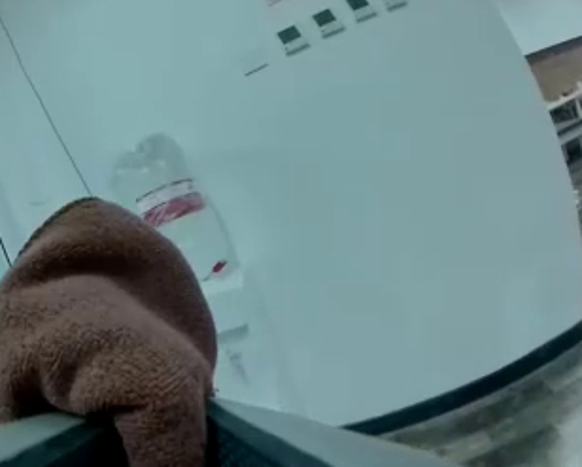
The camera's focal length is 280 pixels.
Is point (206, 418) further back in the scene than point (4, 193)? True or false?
false
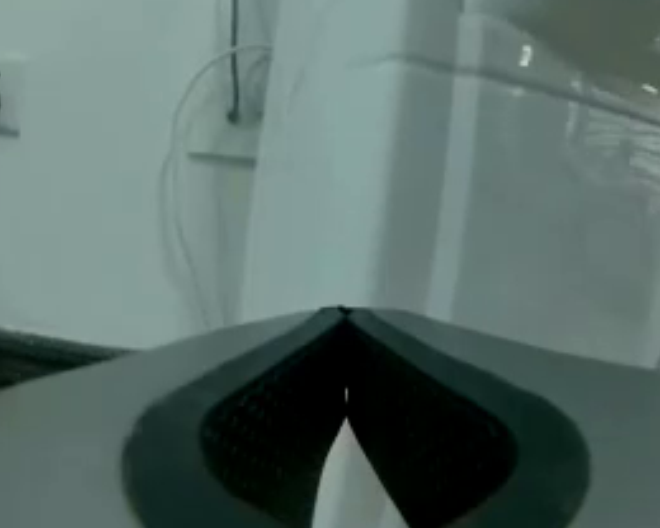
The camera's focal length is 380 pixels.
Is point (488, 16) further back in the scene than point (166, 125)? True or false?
false
